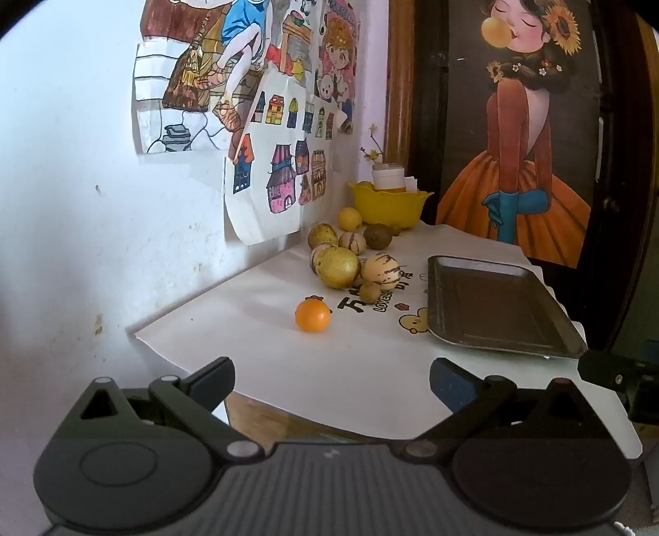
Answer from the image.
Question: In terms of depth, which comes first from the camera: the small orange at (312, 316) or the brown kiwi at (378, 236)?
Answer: the small orange

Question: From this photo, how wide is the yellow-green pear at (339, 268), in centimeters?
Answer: 5.4 centimeters

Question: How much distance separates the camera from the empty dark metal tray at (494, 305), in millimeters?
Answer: 386 millimeters

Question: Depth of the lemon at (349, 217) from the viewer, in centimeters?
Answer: 67.9 centimeters

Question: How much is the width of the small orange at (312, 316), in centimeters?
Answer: 3.6 centimeters

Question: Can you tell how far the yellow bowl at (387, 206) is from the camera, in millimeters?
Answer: 687 millimeters

